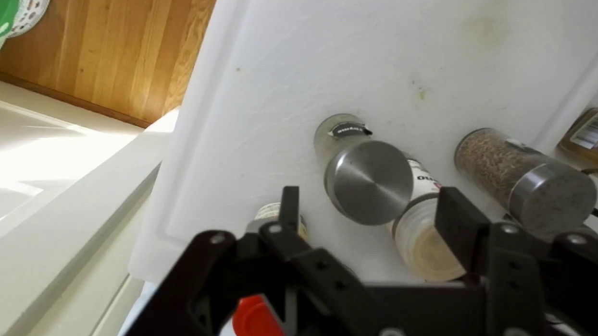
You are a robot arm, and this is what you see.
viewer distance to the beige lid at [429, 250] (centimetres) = 18.8
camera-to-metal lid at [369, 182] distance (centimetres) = 18.0
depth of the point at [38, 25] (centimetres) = 111.4
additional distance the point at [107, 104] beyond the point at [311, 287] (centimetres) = 112.1
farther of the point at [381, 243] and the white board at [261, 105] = point at [381, 243]
